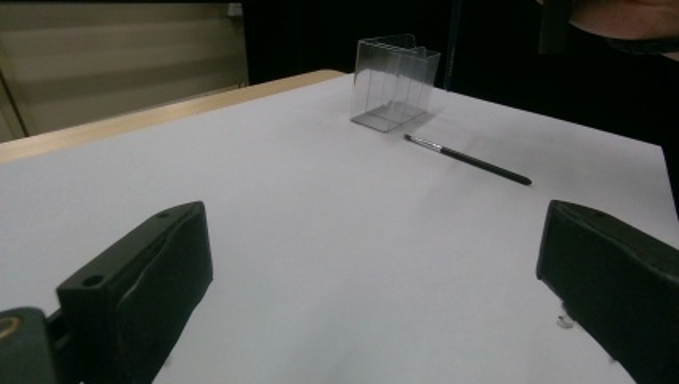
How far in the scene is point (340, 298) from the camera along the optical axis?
0.215 meters

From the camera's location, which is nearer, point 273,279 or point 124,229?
point 273,279

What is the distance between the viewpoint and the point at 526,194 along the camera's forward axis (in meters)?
0.346

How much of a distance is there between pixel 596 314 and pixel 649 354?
0.011m

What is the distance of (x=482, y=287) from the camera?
0.234 meters

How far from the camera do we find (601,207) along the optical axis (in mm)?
338

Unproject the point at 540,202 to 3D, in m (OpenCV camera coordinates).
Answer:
(0.194, 0.010, 0.335)

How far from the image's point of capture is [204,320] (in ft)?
0.630

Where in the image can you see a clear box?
(394,80)

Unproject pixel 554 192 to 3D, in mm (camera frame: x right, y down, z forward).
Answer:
(219, 1, 353)

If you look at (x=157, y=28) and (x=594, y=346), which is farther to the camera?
(x=157, y=28)

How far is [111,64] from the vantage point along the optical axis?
4.298 ft

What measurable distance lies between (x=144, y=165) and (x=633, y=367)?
355mm

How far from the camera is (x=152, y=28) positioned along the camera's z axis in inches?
53.24

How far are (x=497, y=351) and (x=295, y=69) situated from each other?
1.307 meters

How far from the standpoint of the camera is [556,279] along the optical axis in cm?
8.5

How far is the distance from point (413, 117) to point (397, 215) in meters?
0.235

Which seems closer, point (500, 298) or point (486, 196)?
point (500, 298)
